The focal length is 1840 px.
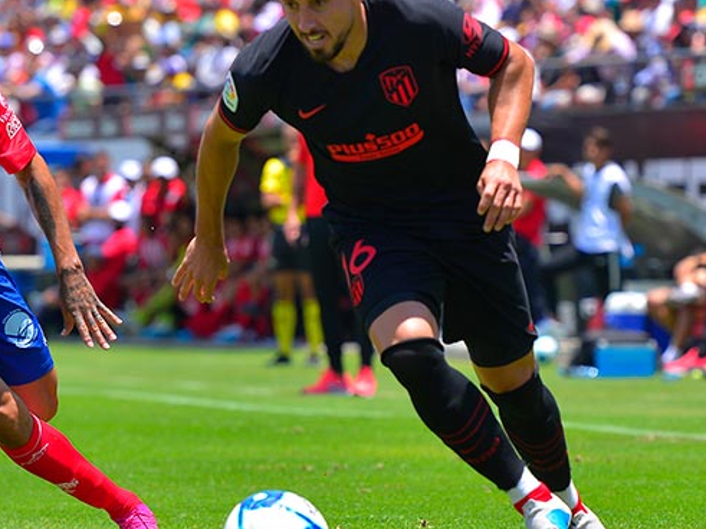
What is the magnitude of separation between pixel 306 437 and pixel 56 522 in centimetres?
369

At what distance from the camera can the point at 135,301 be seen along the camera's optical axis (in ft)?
80.9

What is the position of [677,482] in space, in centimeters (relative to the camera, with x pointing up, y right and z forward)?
(-102, 151, 866)

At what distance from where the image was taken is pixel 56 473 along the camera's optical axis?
21.9ft

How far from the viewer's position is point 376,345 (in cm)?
586

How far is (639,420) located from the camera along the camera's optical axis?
40.0 ft

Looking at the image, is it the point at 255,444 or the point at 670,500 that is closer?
the point at 670,500

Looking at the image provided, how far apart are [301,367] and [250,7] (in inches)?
394

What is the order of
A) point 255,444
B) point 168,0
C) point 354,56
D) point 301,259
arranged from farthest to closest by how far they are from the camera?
1. point 168,0
2. point 301,259
3. point 255,444
4. point 354,56

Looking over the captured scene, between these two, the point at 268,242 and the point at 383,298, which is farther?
the point at 268,242

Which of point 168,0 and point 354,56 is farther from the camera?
point 168,0

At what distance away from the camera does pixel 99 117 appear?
79.3ft

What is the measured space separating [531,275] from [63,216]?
10.9 meters

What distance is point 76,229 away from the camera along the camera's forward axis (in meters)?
24.8

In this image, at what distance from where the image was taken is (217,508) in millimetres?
7979

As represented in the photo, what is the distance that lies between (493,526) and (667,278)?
12.5 meters

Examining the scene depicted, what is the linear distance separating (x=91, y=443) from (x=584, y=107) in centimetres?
935

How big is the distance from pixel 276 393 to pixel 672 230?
19.0 ft

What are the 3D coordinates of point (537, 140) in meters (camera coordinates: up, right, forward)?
(1.20, 1.77, 17.80)

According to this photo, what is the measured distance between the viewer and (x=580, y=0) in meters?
22.6

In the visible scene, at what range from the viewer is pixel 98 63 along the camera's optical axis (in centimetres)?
2722

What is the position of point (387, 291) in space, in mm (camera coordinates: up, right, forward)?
(-85, 110, 5872)

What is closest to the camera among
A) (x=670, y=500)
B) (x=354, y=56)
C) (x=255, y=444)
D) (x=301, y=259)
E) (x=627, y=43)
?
(x=354, y=56)
